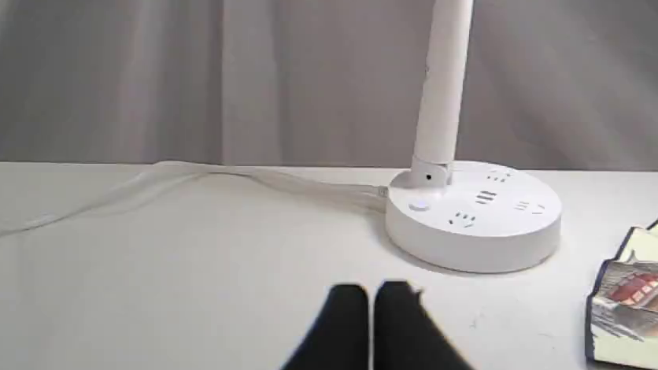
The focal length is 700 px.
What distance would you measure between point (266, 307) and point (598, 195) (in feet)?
1.145

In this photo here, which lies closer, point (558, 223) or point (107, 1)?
point (558, 223)

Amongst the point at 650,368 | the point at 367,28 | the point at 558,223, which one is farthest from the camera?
the point at 367,28

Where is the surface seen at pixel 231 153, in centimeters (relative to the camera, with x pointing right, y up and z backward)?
(-21.2, 7.0, -156.3)

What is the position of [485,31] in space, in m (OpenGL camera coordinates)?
(0.340, 0.333, -1.523)

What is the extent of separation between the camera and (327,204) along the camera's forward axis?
642 mm

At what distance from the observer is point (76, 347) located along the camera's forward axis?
0.458 meters

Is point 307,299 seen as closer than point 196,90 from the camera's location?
Yes

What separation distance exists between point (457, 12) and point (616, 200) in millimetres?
258

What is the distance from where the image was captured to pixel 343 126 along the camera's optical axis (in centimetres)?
153.3

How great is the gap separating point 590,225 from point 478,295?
160mm

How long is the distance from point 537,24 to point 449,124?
3.492ft

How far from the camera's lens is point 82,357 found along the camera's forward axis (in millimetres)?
448

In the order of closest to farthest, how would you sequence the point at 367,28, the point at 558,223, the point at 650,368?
the point at 650,368
the point at 558,223
the point at 367,28

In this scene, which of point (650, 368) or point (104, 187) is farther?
point (104, 187)

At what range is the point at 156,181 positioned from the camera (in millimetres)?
688

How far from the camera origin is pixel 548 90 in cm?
156.5

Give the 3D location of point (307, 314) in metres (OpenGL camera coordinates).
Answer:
(-0.015, -0.088, -0.487)

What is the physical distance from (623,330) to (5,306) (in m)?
0.415

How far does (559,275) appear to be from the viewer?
1.747 feet

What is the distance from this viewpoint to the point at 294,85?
1.505 meters

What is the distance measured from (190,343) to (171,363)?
0.021 metres

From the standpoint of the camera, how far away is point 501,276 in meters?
0.531
